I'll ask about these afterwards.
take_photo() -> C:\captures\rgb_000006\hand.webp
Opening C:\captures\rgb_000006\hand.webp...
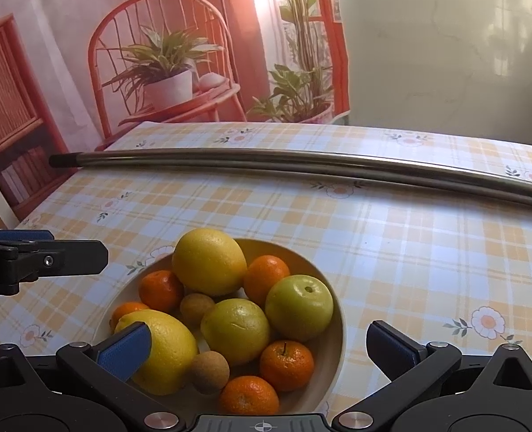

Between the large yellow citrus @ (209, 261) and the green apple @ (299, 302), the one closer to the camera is the green apple.
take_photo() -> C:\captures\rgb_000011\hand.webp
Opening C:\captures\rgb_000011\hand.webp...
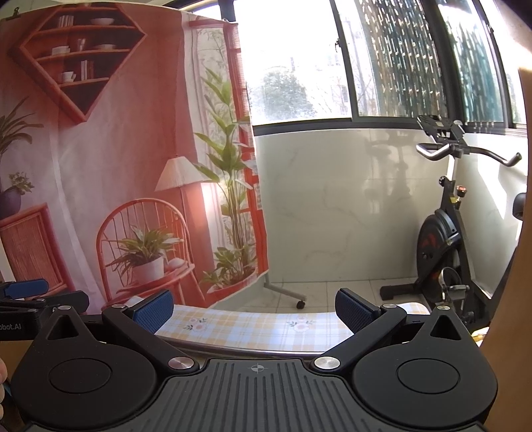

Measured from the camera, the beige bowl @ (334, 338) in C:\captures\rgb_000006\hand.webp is 20 centimeters away.
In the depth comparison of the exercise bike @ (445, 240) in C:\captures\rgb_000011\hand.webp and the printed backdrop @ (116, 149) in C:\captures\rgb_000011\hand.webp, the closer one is the printed backdrop.
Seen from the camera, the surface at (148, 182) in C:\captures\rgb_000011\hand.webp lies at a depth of 87 centimeters.
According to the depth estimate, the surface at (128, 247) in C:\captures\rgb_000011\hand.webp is 85 centimeters from the camera.
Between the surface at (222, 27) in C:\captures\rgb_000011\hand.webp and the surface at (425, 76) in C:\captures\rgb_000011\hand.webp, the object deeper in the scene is the surface at (425, 76) in C:\captures\rgb_000011\hand.webp.
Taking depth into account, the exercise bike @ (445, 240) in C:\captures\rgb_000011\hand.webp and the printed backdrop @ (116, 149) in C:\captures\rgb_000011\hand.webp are 141 centimeters apart.
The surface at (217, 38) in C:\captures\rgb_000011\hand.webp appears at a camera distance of 98 centimeters.
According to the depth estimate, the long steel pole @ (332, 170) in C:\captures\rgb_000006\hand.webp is 38 centimeters from the camera.
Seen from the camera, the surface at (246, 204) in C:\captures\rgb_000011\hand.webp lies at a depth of 129 centimeters.
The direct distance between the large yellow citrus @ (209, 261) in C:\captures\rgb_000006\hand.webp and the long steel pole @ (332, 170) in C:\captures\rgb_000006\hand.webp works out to 20 centimeters.
